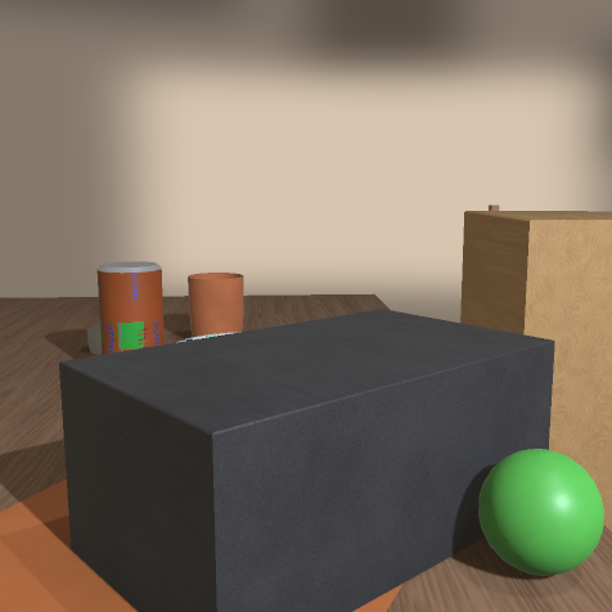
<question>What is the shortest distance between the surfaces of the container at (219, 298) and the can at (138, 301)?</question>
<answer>about 112 mm</answer>
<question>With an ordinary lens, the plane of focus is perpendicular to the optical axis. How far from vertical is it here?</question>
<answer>about 10°</answer>
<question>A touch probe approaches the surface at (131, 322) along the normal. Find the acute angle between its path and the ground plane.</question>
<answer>about 0°</answer>
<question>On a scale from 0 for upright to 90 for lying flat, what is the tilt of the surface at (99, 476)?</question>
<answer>about 0°</answer>
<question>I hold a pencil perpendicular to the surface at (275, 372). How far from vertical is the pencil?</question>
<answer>about 0°</answer>
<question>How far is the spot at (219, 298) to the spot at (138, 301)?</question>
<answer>about 175 mm</answer>
